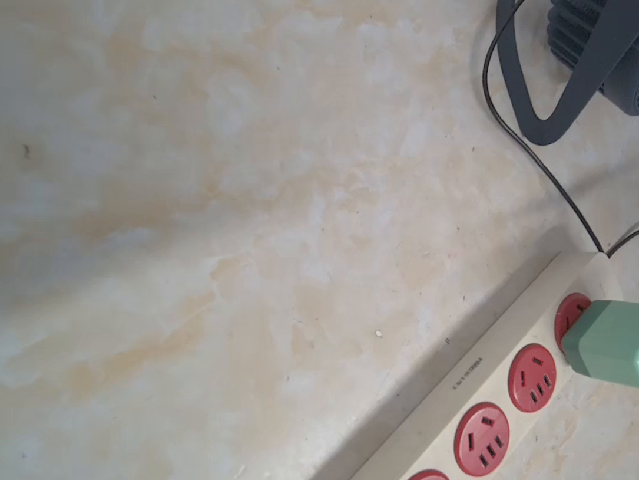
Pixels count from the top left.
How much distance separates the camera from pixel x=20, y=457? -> approximately 158 mm
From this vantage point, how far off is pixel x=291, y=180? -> approximately 191 mm
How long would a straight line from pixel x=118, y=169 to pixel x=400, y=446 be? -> approximately 173 mm
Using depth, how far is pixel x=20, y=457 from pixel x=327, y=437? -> approximately 118 mm
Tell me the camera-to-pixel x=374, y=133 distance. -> approximately 205 mm
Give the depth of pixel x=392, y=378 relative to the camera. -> approximately 205 mm
